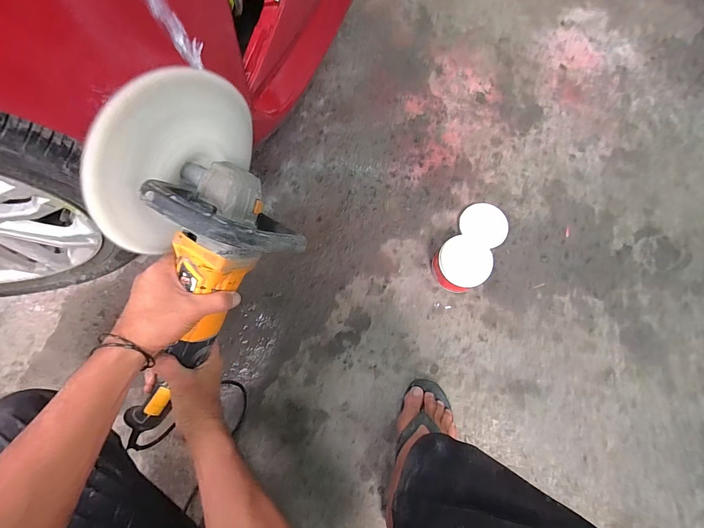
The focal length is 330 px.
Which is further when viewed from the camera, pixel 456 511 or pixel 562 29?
pixel 562 29

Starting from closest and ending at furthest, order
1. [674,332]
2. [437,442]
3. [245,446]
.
1. [437,442]
2. [245,446]
3. [674,332]

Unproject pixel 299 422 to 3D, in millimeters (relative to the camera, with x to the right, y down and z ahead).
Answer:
(-107, 319, 664)

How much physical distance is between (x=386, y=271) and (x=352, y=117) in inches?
16.28

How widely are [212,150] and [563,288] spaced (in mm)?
752

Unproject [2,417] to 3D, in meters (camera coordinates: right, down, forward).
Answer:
(-0.401, 0.176, 0.378)

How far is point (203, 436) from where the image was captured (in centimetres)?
41.5

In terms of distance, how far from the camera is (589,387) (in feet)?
2.207

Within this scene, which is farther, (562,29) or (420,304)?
(562,29)

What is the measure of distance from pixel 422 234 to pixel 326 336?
32.1 centimetres

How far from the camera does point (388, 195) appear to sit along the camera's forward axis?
0.797 metres

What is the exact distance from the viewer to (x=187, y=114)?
1.232 ft

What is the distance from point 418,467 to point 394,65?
3.087ft

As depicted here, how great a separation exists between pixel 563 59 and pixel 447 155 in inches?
18.71

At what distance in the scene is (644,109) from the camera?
2.963 ft

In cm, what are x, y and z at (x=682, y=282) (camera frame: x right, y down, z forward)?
(76.4, 4.4, 76.3)

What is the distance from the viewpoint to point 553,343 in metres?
0.709

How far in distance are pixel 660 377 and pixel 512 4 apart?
1.053 metres

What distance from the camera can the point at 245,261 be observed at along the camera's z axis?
1.378 feet

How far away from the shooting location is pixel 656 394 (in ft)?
2.250

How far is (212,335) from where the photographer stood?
17.73 inches

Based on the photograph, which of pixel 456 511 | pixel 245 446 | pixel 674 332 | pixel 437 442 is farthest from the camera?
pixel 674 332

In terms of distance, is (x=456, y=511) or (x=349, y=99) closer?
(x=456, y=511)
